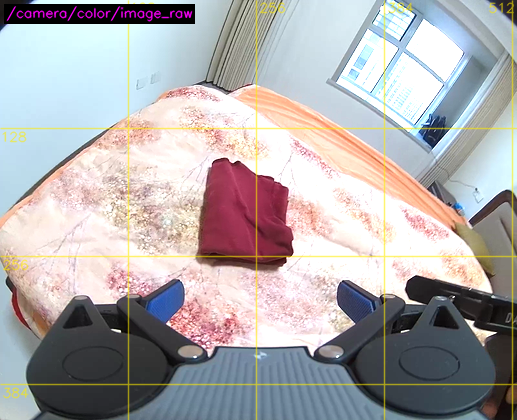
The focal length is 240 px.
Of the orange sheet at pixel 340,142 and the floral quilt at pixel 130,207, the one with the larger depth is the orange sheet.
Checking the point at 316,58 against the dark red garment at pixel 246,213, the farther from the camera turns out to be the point at 316,58.
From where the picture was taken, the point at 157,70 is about 1.55 metres away.
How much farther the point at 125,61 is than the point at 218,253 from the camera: 0.70 metres.
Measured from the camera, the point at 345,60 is 2.00 metres away.
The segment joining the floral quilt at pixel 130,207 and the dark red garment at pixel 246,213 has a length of 0.26 metres.
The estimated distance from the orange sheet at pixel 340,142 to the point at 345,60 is 1.48 metres.
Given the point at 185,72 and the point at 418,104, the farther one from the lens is the point at 418,104.
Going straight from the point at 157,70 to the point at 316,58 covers 1.61 metres.
